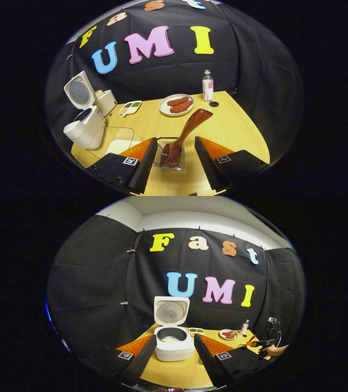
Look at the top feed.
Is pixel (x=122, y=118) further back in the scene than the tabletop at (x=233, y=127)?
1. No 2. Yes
2
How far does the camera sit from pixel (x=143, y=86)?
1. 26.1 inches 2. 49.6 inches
1
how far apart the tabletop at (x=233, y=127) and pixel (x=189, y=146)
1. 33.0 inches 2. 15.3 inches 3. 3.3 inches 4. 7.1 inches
4
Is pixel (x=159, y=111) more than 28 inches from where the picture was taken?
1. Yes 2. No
2
